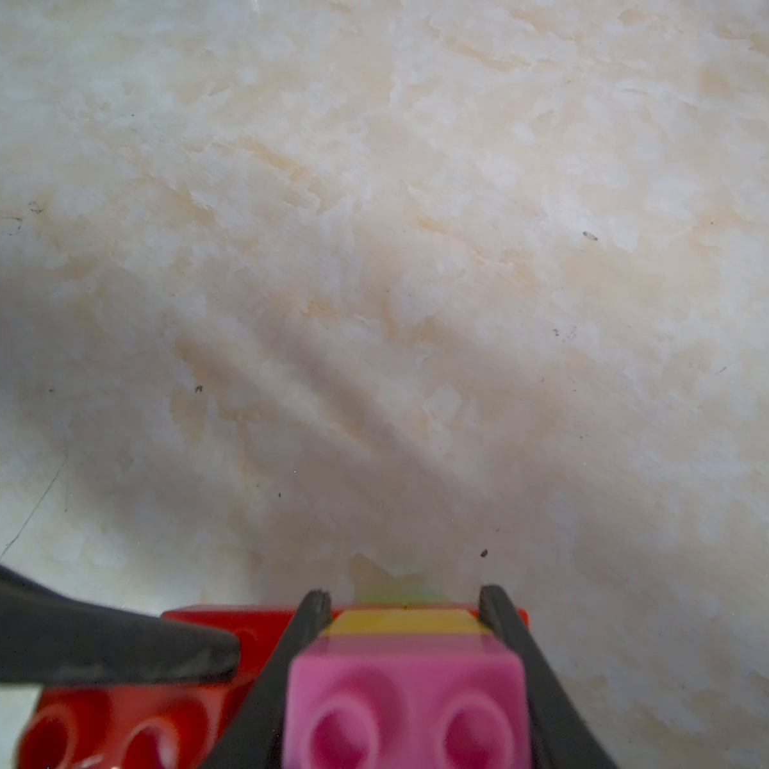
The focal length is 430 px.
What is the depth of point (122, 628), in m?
0.06
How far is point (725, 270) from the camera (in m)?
0.22
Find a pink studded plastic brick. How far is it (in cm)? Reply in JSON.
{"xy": [390, 700], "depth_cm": 5.5}
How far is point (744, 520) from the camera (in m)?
0.18
